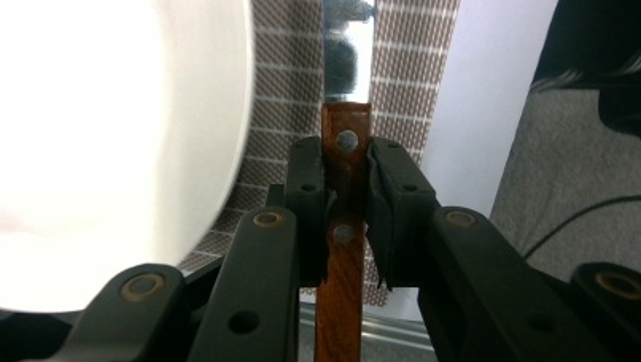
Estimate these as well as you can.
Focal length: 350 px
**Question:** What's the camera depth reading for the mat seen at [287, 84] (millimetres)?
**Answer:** 138

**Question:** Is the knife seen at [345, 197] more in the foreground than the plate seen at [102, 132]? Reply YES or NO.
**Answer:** YES.

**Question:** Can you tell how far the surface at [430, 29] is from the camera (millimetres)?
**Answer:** 125

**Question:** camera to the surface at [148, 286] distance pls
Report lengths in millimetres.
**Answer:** 58

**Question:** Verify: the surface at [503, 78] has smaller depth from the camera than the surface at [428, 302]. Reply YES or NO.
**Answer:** NO.

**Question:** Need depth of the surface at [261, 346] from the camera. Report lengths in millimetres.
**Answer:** 46

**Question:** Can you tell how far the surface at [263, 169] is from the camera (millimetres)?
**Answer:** 151

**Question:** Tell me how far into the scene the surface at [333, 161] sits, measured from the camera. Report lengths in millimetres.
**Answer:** 91

